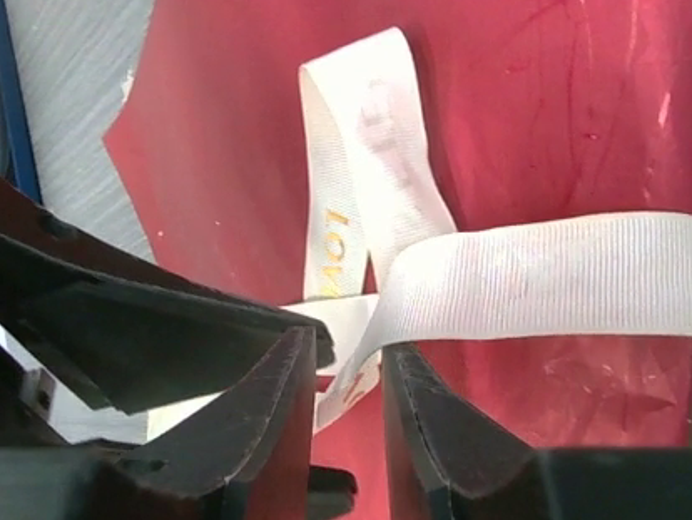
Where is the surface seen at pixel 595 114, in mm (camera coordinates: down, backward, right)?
(-31, -139, 54)

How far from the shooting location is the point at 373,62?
0.167 metres

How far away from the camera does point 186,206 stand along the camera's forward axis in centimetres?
28.1

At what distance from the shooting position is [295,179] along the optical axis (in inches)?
8.73

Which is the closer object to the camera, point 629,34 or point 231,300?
point 629,34

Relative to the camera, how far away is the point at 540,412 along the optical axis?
0.157 metres

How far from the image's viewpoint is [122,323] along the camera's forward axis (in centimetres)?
16.8

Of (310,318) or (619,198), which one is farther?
(310,318)

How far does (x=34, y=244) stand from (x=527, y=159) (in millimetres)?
116

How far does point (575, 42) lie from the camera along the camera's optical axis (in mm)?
139

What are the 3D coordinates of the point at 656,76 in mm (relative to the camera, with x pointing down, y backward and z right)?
(-36, -129, 61)

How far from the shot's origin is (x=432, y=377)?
0.112m

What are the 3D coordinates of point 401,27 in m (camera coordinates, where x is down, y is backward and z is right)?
(-0.062, -0.175, 0.015)

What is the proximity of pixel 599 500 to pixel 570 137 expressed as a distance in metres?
0.124

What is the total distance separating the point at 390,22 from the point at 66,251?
0.102 metres

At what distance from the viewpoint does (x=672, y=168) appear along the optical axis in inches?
5.09

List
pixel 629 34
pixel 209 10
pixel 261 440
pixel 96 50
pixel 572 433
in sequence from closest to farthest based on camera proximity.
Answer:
pixel 261 440, pixel 629 34, pixel 572 433, pixel 209 10, pixel 96 50

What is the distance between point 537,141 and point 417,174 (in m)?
0.031

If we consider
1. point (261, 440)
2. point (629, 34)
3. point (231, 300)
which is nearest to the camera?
point (261, 440)

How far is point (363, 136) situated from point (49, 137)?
1.390 ft

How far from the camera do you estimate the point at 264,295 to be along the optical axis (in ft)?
0.817

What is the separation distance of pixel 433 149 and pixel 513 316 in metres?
0.053

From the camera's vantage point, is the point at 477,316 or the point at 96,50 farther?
the point at 96,50
